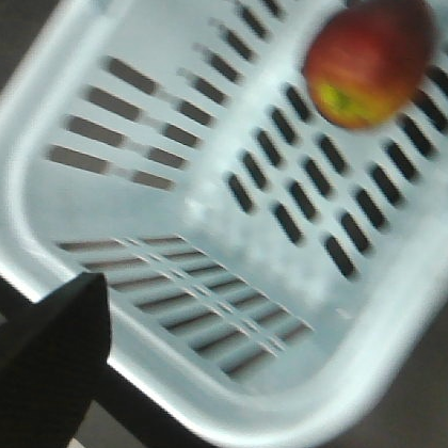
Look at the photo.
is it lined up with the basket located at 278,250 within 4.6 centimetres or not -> no
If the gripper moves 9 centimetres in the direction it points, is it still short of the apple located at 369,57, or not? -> yes
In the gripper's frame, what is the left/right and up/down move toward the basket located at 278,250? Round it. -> left by 1 centimetre, then down by 9 centimetres
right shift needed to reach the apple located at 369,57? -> yes
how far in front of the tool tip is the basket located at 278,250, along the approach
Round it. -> 20 centimetres
